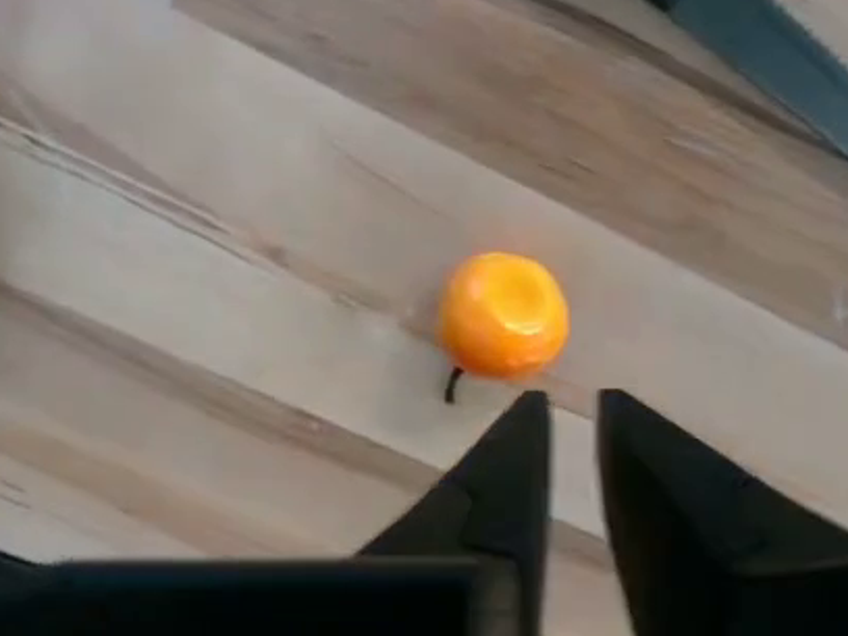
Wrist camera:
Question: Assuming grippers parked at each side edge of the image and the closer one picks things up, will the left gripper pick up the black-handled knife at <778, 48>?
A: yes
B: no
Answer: B

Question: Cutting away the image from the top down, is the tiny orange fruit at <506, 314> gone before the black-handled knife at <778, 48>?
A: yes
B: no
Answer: B

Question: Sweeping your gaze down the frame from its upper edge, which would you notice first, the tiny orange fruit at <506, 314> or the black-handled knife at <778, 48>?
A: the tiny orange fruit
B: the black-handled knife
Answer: B

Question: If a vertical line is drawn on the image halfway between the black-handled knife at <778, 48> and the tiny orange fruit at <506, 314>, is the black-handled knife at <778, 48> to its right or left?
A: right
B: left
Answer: A

